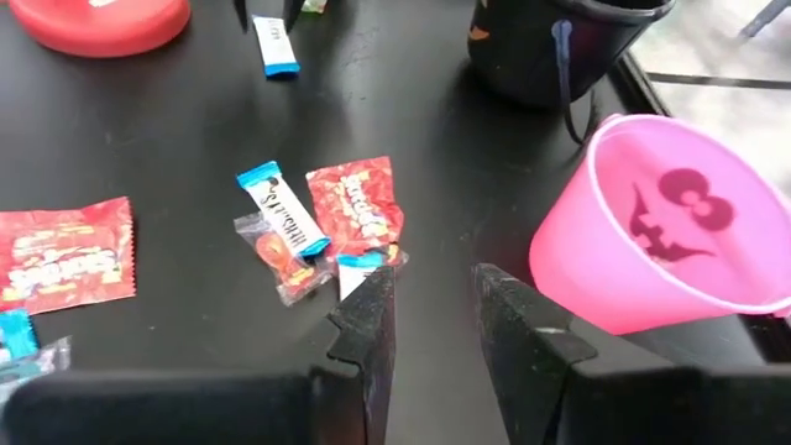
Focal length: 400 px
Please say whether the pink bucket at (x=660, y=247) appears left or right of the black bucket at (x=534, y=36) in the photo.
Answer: right
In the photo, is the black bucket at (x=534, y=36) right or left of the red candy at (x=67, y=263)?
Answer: right
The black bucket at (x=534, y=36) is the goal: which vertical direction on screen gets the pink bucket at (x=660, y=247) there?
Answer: up
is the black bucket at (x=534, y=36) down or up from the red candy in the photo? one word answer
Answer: up
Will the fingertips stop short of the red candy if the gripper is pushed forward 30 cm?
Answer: no
